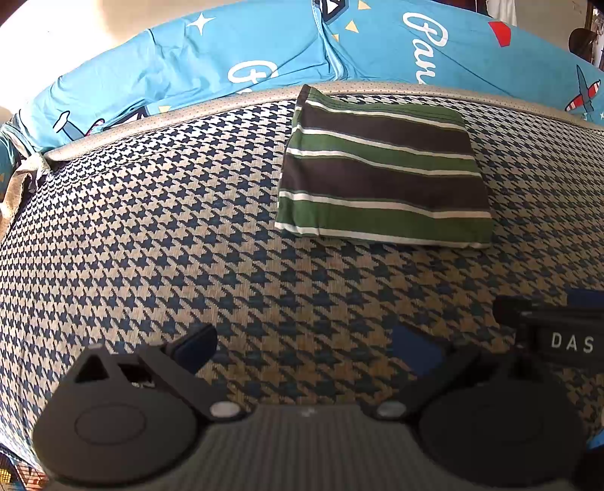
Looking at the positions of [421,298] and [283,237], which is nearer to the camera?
[421,298]

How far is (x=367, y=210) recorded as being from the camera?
228 mm

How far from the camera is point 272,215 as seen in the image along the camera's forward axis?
0.26 m

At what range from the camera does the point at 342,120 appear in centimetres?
26.6

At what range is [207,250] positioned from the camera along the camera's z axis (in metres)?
0.24

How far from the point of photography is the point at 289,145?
0.819ft

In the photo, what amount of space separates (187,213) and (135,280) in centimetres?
8.9

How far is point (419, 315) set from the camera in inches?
7.71

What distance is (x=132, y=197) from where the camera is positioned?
29.6 centimetres

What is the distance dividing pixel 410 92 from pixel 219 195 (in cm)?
33.4

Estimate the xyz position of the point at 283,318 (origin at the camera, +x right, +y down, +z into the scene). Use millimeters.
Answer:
(-18, 42, 204)

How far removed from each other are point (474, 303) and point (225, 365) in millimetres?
196

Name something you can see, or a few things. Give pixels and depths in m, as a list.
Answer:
- houndstooth cushion [170,226]: 0.265 m
- bright blue cartoon-print sheet [264,49]: 0.343 m

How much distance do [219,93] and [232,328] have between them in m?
0.38

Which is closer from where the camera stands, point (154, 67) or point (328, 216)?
point (328, 216)

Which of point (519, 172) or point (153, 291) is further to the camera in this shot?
point (519, 172)

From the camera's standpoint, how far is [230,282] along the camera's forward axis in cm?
22.4

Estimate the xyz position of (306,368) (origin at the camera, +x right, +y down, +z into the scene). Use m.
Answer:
(-0.001, 0.073, 0.181)
